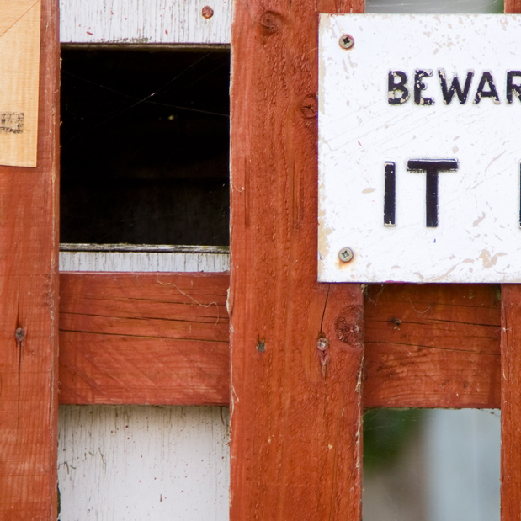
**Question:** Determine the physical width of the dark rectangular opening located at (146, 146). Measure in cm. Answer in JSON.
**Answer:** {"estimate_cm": 13.6}

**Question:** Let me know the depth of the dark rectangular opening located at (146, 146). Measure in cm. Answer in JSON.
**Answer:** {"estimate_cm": 87.8}

